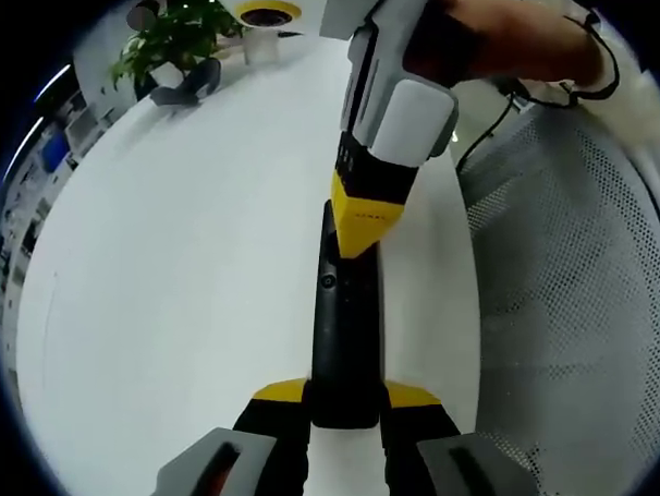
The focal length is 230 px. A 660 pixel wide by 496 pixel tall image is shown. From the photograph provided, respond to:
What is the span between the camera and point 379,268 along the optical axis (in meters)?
0.15

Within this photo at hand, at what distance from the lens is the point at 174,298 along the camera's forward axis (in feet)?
0.49

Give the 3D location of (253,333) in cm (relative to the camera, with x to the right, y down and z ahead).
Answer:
(-5.1, 5.4, 13.6)

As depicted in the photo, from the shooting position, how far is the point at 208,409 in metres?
0.11

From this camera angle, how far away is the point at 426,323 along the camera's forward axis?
0.13 m

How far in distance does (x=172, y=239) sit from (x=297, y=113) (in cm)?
21.7

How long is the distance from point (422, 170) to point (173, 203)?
0.841ft

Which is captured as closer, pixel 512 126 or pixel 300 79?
pixel 512 126

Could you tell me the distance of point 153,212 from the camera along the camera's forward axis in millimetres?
198

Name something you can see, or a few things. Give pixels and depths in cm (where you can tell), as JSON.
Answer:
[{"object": "mesh chair", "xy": [576, 313]}, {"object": "potted plant", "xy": [173, 35]}, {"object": "white table", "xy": [173, 269], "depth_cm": 16.2}, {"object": "long black remote control", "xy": [343, 324], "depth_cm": 12.7}]

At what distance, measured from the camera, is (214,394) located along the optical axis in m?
0.12

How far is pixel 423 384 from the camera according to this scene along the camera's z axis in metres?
0.12

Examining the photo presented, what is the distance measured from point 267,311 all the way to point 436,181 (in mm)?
185

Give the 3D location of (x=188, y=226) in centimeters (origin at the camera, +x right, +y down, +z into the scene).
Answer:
(-13.0, -2.2, 18.3)

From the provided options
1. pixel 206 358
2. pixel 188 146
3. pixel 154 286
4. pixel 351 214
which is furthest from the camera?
pixel 188 146

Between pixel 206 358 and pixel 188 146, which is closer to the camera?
pixel 206 358

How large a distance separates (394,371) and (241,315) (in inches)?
4.14

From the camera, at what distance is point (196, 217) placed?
18.7 centimetres
